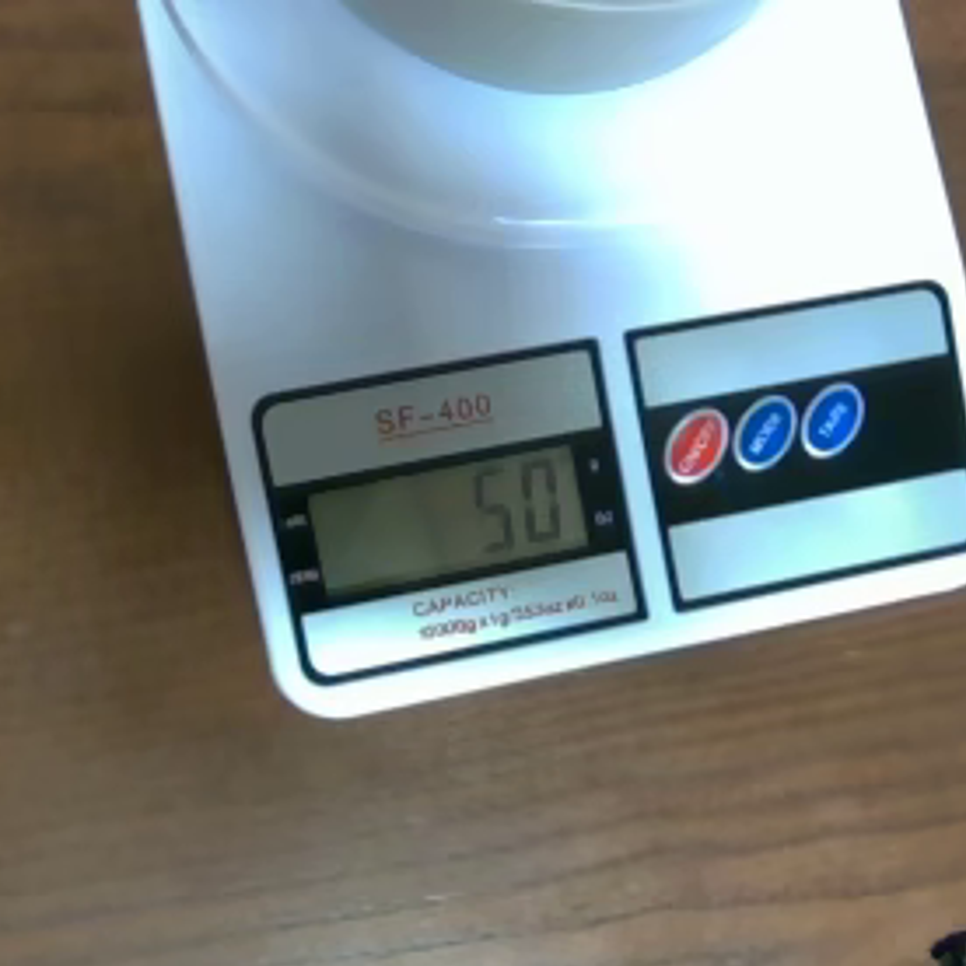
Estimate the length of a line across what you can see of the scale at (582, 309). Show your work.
Actual size ≈ 15.0 cm
Edges: (212, 365), (951, 221)
Size in pixels = √((951 − 212)² + (365 − 221)²) = 753 px
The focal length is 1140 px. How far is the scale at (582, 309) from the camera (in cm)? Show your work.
Depth = focal length × actual size / size in pixels = 1140 × 15.0 / 753 = 22.7 cm
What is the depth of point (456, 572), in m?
0.217
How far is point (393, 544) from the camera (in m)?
0.215
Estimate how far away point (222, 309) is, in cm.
21.1
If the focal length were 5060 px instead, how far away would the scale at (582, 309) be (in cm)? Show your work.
Depth = focal length × actual size / size in pixels = 5060 × 15.0 / 753 = 100.8 cm
